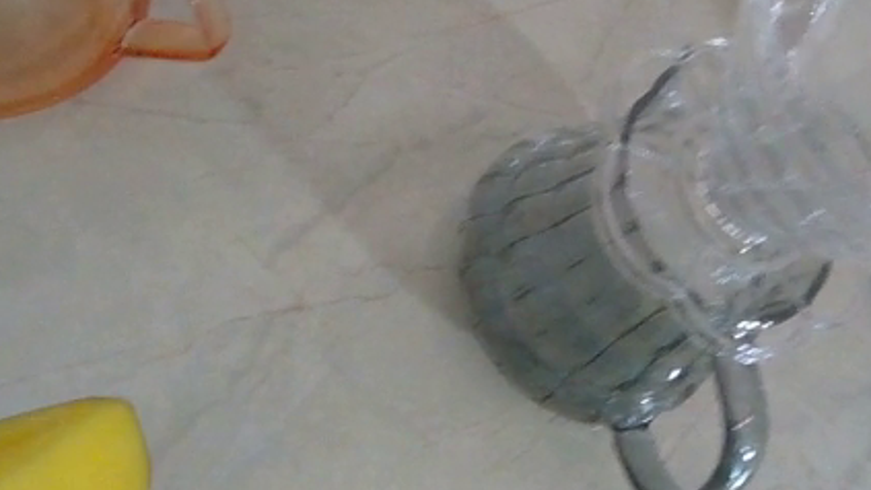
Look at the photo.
<question>Compared with the jaws, is the dripper at 606,297 on the left or the right?</question>
<answer>right</answer>
<question>Estimate how much forward motion is left before the fingertips draw level with the dripper at 606,297. (Unit: mm)</question>
<answer>121</answer>
